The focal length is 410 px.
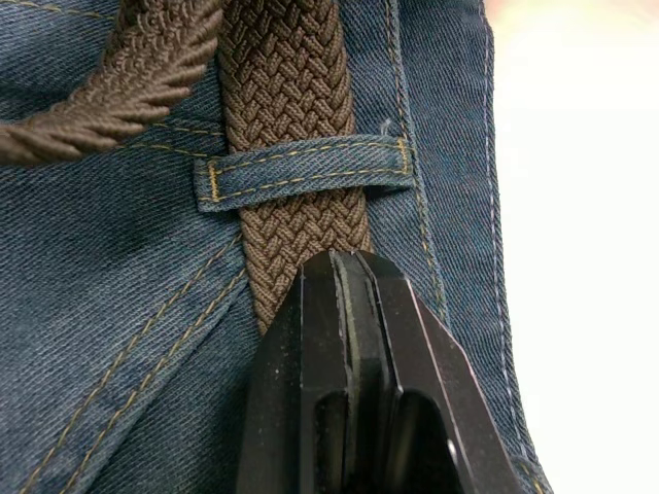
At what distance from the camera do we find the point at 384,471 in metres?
0.060

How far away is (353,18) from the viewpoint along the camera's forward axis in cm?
9.7

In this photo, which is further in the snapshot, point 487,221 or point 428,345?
point 487,221

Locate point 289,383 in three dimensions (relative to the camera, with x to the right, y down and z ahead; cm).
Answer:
(-0.6, 2.0, 5.8)

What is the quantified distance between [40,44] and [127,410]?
3.02 inches

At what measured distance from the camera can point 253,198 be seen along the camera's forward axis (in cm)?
9.4

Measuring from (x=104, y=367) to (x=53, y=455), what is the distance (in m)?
0.016

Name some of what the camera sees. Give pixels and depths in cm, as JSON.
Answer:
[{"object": "braided belt", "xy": [292, 112], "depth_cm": 9.4}]

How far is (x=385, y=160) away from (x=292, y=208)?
0.025 metres

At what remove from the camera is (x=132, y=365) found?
0.259 ft

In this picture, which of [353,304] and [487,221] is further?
[487,221]

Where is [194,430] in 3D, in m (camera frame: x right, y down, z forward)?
(-0.027, 0.038, 0.082)

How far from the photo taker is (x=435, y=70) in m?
0.113

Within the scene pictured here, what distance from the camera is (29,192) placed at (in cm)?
8.0

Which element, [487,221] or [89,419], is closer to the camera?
[89,419]

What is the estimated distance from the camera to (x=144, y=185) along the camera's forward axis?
8.9 centimetres

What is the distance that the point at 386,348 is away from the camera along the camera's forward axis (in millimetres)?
61
